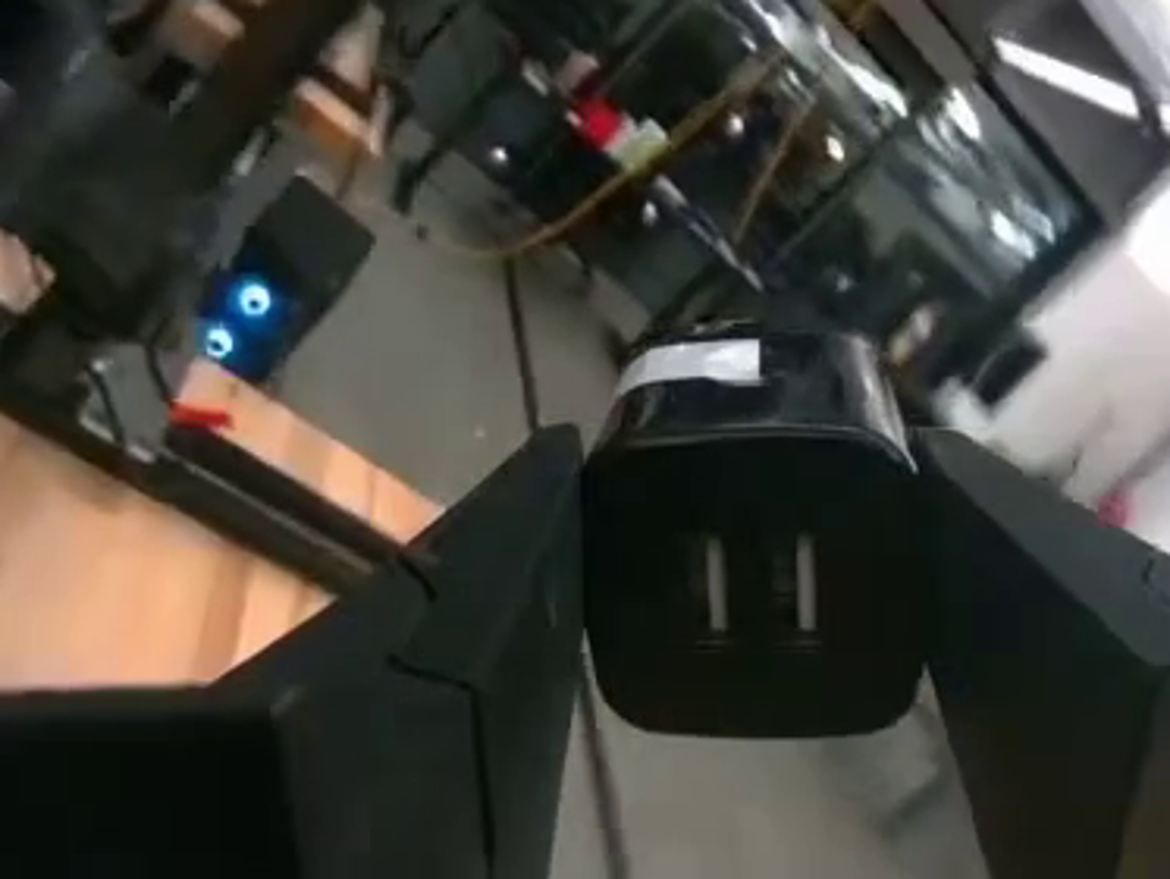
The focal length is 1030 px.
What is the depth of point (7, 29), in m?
0.217
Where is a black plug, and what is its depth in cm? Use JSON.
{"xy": [748, 532], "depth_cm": 9.5}
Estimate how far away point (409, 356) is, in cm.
332.6
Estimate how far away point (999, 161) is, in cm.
474.4
